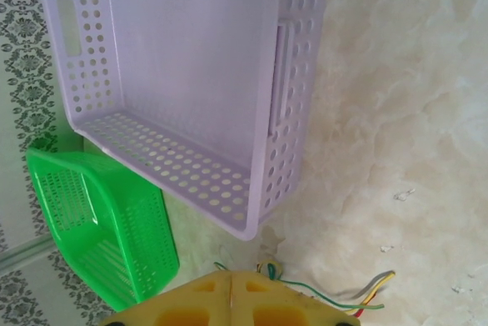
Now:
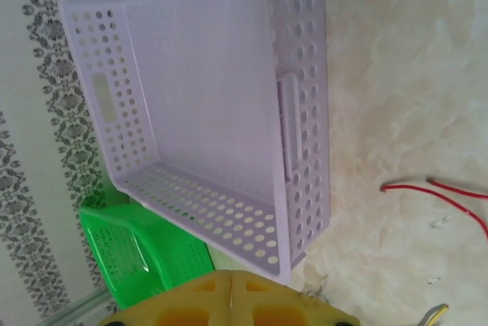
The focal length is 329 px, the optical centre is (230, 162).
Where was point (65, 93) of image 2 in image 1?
[21, 17]
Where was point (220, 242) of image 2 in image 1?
[184, 194]
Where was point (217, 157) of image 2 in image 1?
[189, 110]
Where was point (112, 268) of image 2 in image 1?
[58, 216]
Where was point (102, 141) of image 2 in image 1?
[61, 76]
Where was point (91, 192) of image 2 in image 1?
[42, 133]
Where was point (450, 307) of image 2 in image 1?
[397, 273]
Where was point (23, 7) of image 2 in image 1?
out of view
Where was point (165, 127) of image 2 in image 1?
[134, 72]
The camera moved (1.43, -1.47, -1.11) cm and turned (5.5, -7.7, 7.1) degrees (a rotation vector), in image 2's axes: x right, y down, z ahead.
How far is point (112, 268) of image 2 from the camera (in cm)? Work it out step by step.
Match in image 1: (58, 216)
Lens distortion: small
With the camera's turn undone = (58, 216) rotated by (-5.5, 7.7, -7.1) degrees = (117, 263)
Shift in x = 117 - 112 = 5 px, too small to triangulate
Depth by eye ≈ 73.5 cm
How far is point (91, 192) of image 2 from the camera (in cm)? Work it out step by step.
Match in image 1: (42, 133)
Lens distortion: small
With the camera's turn undone = (42, 133) rotated by (-5.5, 7.7, -7.1) degrees = (97, 185)
Shift in y = 185 - 192 = -7 px, too small to triangulate
Depth by eye ≈ 69.1 cm
